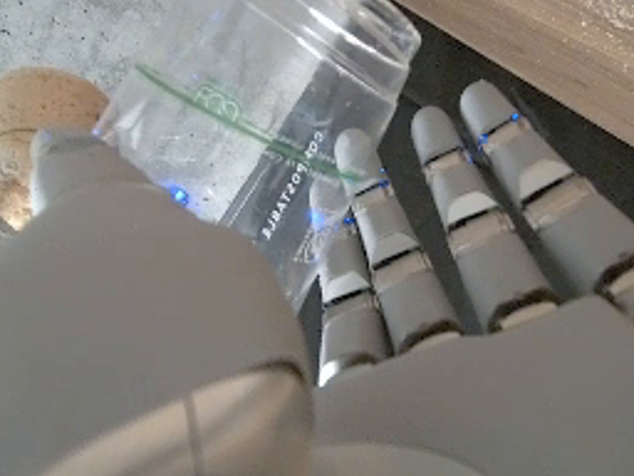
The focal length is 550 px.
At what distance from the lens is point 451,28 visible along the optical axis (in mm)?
678

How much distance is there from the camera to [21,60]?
0.830 meters

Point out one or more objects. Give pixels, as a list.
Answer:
- clear cup [268,90]

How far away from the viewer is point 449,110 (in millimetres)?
733

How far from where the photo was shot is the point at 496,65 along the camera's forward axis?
687mm

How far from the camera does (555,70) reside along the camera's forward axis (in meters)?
0.500

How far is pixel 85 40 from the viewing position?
2.782ft

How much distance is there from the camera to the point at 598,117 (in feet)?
1.697

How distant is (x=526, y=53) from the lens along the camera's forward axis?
52.7 cm
